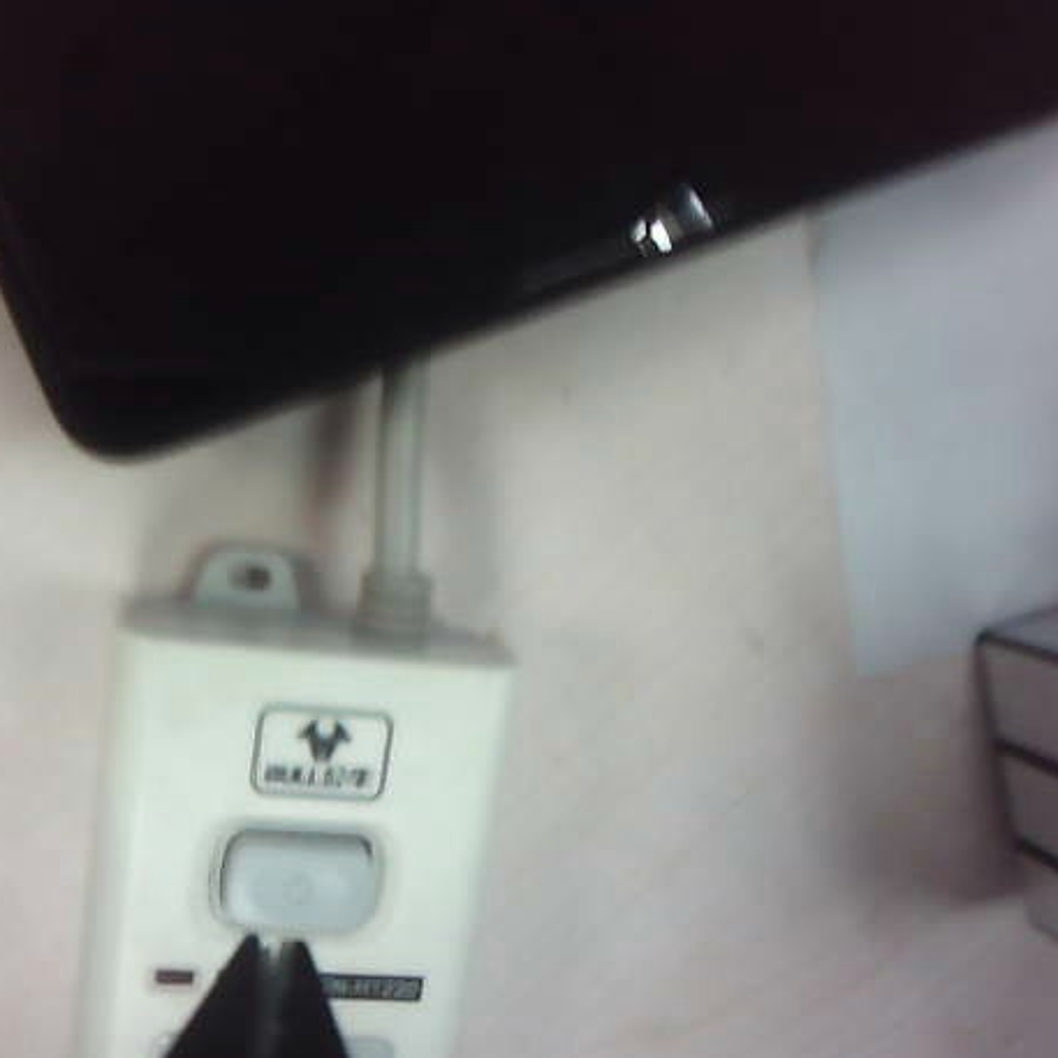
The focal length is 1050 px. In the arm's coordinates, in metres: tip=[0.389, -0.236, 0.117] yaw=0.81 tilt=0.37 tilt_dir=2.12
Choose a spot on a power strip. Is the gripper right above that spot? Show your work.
Power strip: at (302, 760)
Going straight down, the gripper lands at: (271, 766)
Gap right in the image ≈ 0.004 m
Gap up in the image ≈ 0.001 m
Image right, in the arm's axes = (cos(yaw), sin(yaw)) = (cos(0.81), sin(0.81)) = (0.689, 0.724)
Image up, in the arm's axes = (-sin(yaw), cos(yaw)) = (-0.724, 0.689)
Move = gap right × image right + gap up × image up = 0.004 × (0.689, 0.724) + 0.001 × (-0.724, 0.689) = (0.002, 0.004) m
New position = tip + move = (0.389, -0.236) + (0.002, 0.004) = (0.391, -0.232) m
Length of the move = √(0.002² + 0.004²) = 0.004 m
Lined up (within 0.02 m)? 0.004 < 0.02, so yes
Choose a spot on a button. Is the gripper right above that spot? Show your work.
Button: at (292, 883)
Going straight down, the gripper lands at: (271, 766)
Gap right in the image ≈ 0.002 m
Gap up in the image ≈ -0.017 m
Image right, in the arm's axes = (cos(yaw), sin(yaw)) = (cos(0.81), sin(0.81)) = (0.689, 0.724)
Image up, in the arm's axes = (-sin(yaw), cos(yaw)) = (-0.724, 0.689)
Move = gap right × image right + gap up × image up = 0.002 × (0.689, 0.724) + (-0.017) × (-0.724, 0.689) = (0.014, -0.010) m
New position = tip + move = (0.389, -0.236) + (0.014, -0.010) = (0.403, -0.246) m
Length of the move = √(0.014² + (-0.010)²) = 0.017 m
Lined up (within 0.02 m)? 0.017 < 0.02, so yes
